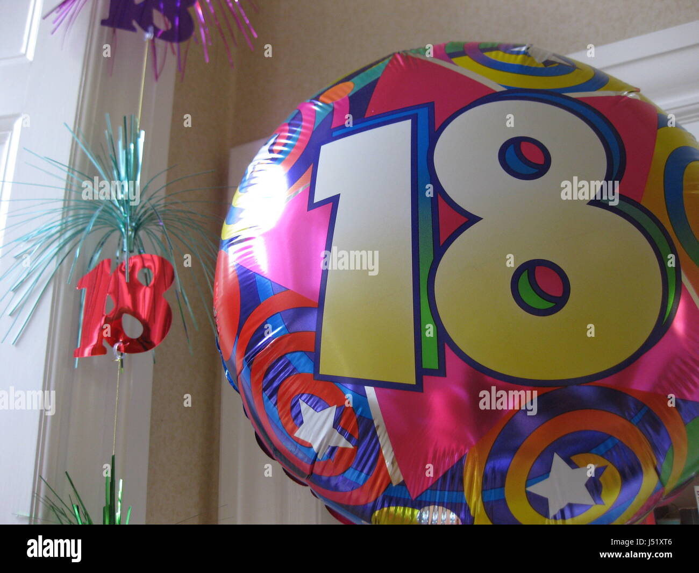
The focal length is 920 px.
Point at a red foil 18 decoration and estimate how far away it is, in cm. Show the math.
Position in the image: (125, 304)
Edge pixels: (79, 358), (165, 260)
Size in pixels = √((165 − 79)² + (358 − 260)²) = 130 px
True size ≈ 16.0 cm
Distance from the camera = focal length × true size / size in pixels = 920 × 16.0 / 130 = 113.2 cm
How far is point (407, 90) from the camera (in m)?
0.894
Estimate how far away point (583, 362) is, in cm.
79.3
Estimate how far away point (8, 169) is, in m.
1.257
